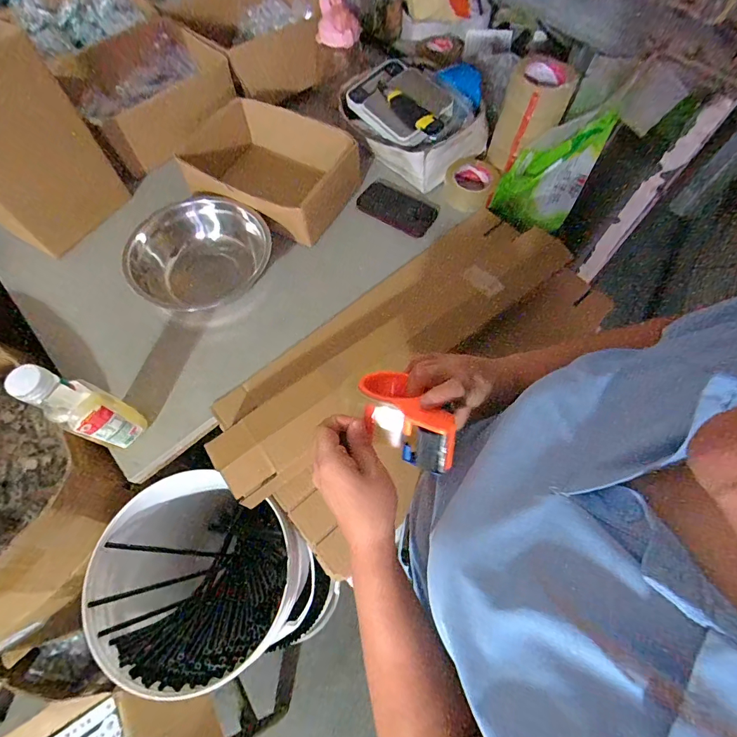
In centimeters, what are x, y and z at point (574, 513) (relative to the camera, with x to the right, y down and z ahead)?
(12.5, 8.8, 23.6)

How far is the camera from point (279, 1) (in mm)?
1050

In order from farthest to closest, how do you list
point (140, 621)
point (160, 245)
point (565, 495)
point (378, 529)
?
point (160, 245)
point (140, 621)
point (378, 529)
point (565, 495)

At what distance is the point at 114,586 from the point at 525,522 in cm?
62.8

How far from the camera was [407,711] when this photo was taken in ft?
0.982

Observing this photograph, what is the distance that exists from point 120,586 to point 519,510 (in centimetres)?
62.6

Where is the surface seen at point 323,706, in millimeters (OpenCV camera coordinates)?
(-136, 1030, 1182)

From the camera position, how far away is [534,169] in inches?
29.24

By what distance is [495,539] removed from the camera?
26.5 centimetres

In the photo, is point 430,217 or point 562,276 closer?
point 562,276

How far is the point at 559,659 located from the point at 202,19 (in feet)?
5.155

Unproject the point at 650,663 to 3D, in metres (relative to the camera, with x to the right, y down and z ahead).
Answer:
(0.122, 0.128, 0.168)

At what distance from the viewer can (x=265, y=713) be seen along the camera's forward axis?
3.380 feet

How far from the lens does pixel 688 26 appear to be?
0.552 m

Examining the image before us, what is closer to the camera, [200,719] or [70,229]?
[200,719]

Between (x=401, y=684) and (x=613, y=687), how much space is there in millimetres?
185

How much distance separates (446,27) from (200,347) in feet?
3.442

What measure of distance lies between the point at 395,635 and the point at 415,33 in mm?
1357

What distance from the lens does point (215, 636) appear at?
0.569m

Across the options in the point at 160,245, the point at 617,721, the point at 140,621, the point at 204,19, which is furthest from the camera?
the point at 204,19

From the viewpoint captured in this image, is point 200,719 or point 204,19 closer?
point 200,719

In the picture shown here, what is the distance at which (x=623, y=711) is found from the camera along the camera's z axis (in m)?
0.168

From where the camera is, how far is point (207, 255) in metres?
0.744
